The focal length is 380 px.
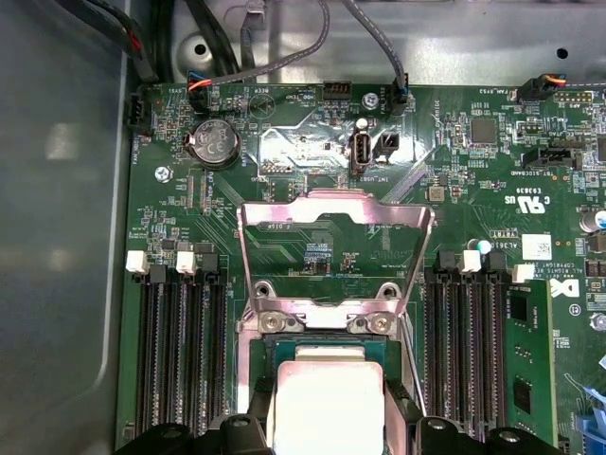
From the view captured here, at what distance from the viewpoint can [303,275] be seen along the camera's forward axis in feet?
0.543

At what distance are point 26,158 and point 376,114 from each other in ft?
0.446

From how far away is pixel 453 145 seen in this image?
170 mm

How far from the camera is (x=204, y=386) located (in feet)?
0.524

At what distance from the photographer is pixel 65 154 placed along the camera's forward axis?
0.131m

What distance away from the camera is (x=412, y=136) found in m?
0.171

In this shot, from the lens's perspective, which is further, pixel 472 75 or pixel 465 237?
pixel 472 75

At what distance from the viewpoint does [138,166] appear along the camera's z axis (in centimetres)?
17.1

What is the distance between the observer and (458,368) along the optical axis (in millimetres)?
158

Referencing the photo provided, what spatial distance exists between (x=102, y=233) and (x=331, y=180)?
10.1 centimetres

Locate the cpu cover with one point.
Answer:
[332,208]

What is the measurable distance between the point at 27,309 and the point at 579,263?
0.702 ft

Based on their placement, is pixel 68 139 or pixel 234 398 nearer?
pixel 68 139

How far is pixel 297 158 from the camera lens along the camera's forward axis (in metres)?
0.170

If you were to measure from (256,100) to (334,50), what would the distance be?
0.051m

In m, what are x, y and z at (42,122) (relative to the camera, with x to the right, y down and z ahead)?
(-0.084, -0.035, 0.119)

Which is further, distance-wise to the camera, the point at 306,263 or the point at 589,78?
the point at 589,78

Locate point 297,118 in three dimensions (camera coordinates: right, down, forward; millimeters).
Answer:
(-3, -52, 172)
